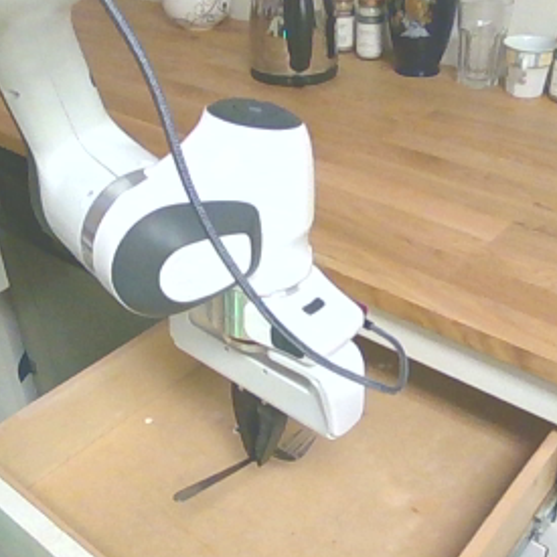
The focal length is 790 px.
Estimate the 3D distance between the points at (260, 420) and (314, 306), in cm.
14.9
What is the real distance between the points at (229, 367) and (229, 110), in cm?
24.1
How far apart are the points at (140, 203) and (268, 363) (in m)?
0.201
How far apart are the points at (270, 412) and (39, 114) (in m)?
0.314
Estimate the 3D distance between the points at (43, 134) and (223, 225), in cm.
14.9
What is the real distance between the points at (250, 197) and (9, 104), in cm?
17.5
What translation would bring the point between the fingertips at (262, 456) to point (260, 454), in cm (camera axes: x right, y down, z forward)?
-0.1, -0.7, -2.0
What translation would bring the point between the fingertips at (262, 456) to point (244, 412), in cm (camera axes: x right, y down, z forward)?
-1.5, -4.8, -3.1
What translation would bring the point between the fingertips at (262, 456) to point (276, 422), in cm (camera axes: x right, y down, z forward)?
1.4, -4.1, -4.2
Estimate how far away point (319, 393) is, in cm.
61.9
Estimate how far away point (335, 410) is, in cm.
61.0
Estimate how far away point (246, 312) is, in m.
0.604
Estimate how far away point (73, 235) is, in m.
0.555
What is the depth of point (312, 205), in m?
0.591
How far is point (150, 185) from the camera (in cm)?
52.4
